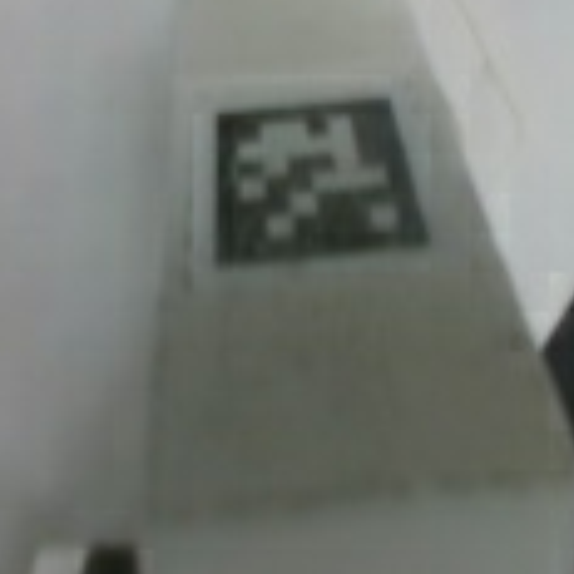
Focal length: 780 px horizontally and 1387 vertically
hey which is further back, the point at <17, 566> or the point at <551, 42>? point at <17, 566>
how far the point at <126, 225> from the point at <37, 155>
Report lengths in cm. 1.7
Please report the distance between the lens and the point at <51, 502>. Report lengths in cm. 15.9
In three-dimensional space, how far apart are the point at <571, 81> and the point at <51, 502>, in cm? 10.8
